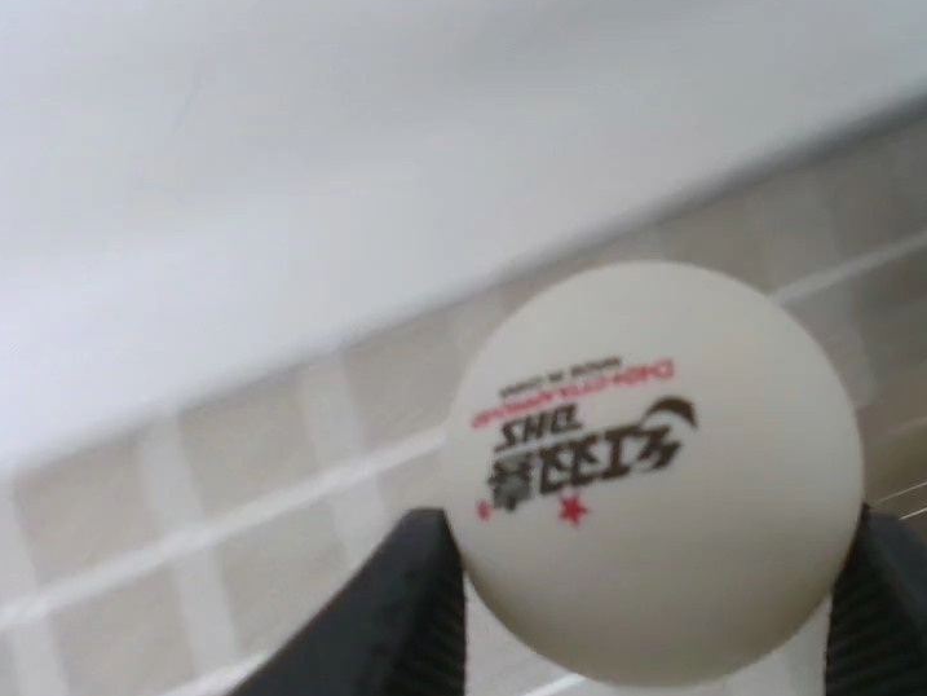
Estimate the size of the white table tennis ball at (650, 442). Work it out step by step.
Physical span ≈ 3.8 cm
Endpoints: (636, 263), (670, 683)
Span in the image = √((670 − 636)² + (683 − 263)²) = 421 px
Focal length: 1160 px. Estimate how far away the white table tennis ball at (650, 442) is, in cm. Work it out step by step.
Depth = focal length × physical span ÷ span in the image = 1160 × 3.8 ÷ 421 = 10.5 cm
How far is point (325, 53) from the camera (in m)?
0.27
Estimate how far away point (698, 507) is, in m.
0.10
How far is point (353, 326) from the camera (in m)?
0.33
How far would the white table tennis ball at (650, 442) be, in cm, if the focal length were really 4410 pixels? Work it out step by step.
Depth = focal length × physical span ÷ span in the image = 4410 × 3.8 ÷ 421 = 39.8 cm
